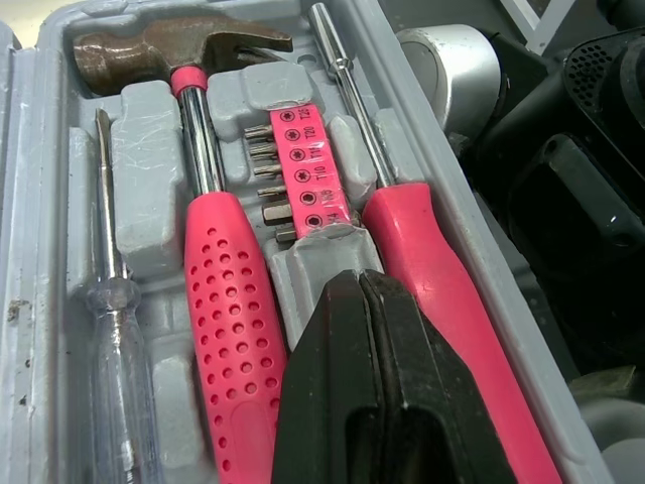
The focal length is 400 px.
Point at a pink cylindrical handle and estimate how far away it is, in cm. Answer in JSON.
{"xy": [234, 317], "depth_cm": 9.6}
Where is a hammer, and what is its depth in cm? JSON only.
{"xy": [179, 50], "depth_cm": 12.8}
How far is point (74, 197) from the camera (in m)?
0.107
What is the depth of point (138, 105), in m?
0.120
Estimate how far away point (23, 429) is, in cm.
8.2
